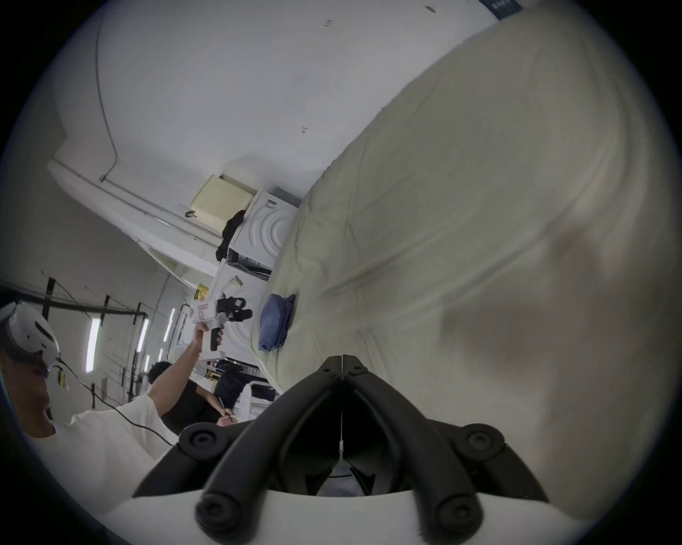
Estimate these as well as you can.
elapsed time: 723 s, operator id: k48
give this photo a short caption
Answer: gripper over a pale draped cloth
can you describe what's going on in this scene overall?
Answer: a black gripper points at a big pale greenish cloth, with a bunched-up blue fabric item lying near its edge. off to the left, someone in a white top and a white headset holds up a handheld device, and another person in dark clothing is behind them. there are white front-loading machines that look like washers or dryers, plus bright tube lights in the background.
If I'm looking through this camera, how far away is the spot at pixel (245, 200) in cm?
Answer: It's 155.7 centimeters away.
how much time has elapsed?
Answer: 723 seconds have elapsed.
